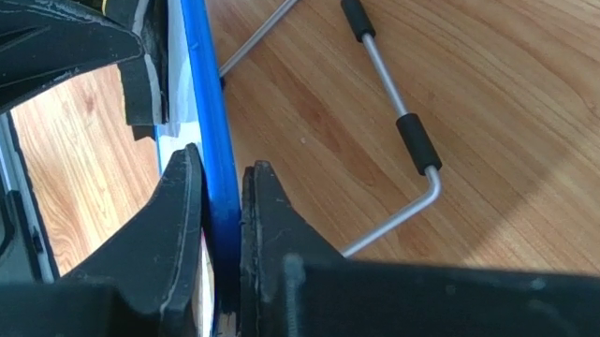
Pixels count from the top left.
Input: Can you tell if the point at (x=272, y=260) is more than 4.4 centimeters away from the camera?
Output: Yes.
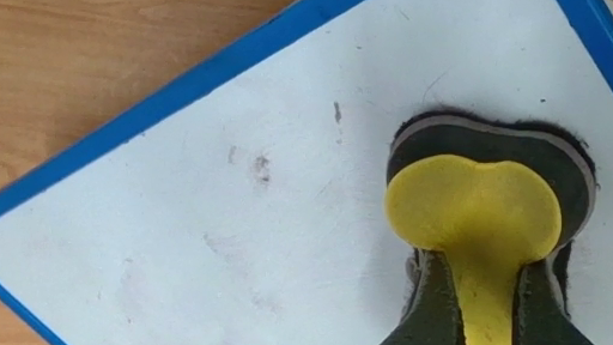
Input: Can you tell if the yellow eraser at (x=471, y=216) is more than 20 centimeters away from the camera?
Output: No.
